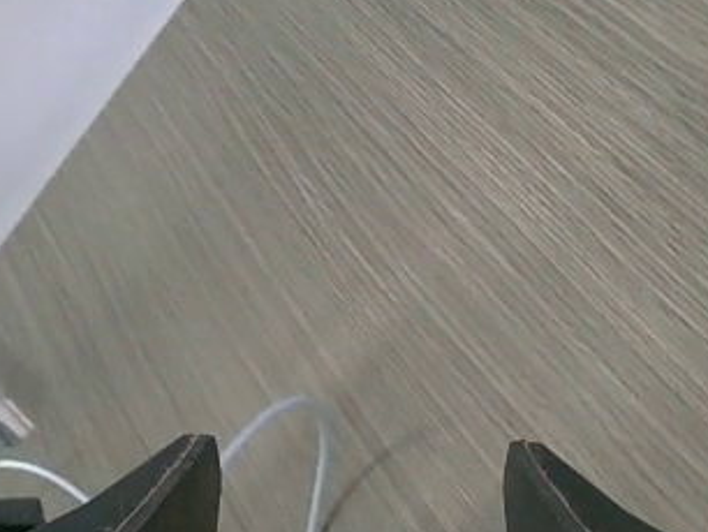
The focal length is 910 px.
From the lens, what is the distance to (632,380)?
0.275 meters

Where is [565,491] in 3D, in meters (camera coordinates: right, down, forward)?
(0.028, 0.029, 0.115)

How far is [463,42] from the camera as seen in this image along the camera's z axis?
359mm

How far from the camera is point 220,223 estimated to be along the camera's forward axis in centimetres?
41.3

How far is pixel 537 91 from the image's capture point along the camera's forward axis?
33.0 cm

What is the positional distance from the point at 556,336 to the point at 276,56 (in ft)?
0.665

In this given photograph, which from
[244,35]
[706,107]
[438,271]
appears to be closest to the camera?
[706,107]

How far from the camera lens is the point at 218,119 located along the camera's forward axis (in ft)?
1.433

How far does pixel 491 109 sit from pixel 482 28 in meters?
0.036

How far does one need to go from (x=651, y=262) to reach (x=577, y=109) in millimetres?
64

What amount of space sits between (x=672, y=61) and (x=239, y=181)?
0.637 ft

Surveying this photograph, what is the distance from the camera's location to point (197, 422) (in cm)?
38.5

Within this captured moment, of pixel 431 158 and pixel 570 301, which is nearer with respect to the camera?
pixel 570 301

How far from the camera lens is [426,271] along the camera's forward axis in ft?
1.100

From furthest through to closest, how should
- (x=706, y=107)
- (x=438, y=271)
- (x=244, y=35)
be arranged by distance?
(x=244, y=35)
(x=438, y=271)
(x=706, y=107)

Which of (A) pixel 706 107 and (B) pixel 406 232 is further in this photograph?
(B) pixel 406 232

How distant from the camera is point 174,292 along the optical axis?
41.9 cm

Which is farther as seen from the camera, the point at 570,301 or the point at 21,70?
the point at 21,70

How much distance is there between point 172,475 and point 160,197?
0.336 meters

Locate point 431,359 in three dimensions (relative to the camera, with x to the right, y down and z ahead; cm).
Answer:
(2.8, 3.4, 32.2)

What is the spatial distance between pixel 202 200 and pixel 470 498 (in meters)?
0.201

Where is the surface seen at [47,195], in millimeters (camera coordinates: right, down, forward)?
(-169, -38, 509)

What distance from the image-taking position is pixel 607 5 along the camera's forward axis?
32.3 cm
